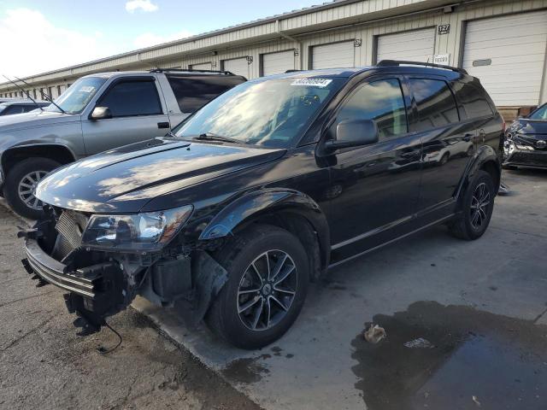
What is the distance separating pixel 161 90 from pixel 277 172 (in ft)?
14.8

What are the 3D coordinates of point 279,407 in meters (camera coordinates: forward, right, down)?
(2.38, 0.04, 1.12)

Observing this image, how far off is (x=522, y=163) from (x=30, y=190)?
906cm

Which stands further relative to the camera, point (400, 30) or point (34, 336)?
point (400, 30)

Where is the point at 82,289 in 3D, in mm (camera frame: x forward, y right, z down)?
(2422, -1075, 479)

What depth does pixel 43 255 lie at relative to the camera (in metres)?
2.84

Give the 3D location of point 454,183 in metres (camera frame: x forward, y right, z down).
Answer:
(4.44, 1.86, -0.22)

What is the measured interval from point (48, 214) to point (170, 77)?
4191 mm

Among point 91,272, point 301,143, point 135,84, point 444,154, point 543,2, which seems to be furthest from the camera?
point 543,2

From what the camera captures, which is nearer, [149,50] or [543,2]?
[543,2]

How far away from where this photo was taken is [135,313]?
3416mm

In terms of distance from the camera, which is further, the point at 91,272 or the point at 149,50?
the point at 149,50

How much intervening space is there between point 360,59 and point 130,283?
522 inches

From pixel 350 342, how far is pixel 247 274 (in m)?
0.90

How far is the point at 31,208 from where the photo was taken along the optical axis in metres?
5.91

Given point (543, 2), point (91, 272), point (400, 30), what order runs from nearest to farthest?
point (91, 272)
point (543, 2)
point (400, 30)

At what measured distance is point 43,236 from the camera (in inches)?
120

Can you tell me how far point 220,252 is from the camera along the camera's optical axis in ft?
8.62

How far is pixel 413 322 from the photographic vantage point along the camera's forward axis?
3.25 m

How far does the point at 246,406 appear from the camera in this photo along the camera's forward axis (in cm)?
239

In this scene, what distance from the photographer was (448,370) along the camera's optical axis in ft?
8.79

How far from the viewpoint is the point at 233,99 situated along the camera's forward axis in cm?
397

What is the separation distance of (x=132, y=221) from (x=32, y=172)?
169 inches
